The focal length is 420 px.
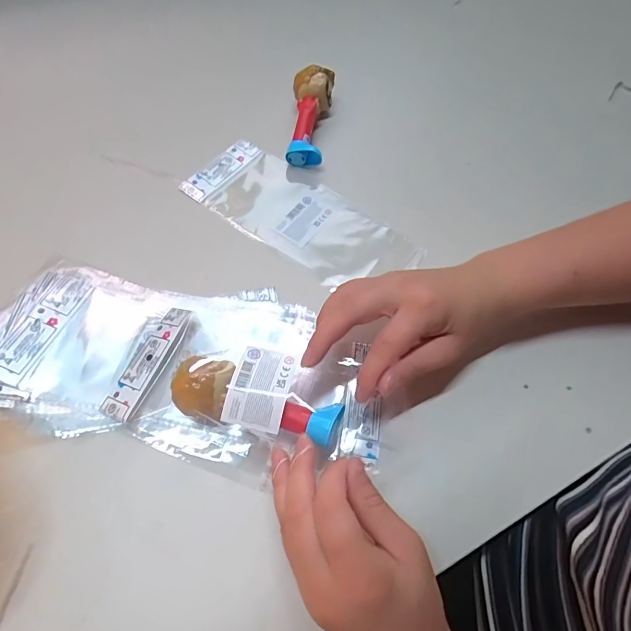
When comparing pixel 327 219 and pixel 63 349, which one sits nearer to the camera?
pixel 63 349

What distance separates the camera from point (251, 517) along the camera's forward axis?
0.985 feet

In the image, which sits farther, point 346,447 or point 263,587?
point 346,447

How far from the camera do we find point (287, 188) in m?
0.46

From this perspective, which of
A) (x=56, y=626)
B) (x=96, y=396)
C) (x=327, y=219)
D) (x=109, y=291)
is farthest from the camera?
(x=327, y=219)

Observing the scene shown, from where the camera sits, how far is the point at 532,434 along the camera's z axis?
33.8cm

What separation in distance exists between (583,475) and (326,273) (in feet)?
0.86

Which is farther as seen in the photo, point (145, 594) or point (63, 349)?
point (63, 349)

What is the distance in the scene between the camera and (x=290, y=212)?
42.4 cm

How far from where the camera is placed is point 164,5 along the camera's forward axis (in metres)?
0.95

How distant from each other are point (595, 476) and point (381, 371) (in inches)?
7.50

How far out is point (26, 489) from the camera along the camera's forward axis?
29.7 cm

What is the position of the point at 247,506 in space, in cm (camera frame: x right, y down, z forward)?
(-4.9, 13.7, 30.3)

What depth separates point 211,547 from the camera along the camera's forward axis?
292 mm

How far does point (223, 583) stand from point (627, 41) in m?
1.01

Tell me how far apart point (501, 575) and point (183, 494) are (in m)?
0.27

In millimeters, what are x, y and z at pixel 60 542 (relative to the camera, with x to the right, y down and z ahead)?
(-170, 152, 282)

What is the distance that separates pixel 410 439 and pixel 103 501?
8.91 inches

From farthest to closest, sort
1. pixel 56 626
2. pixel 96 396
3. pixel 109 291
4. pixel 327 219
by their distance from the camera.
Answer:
pixel 327 219, pixel 109 291, pixel 96 396, pixel 56 626

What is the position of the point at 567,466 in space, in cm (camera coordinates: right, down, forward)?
(19.4, 11.7, 32.6)

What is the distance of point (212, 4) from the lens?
0.95 m

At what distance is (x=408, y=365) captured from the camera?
291 mm

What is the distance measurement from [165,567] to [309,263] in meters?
0.26
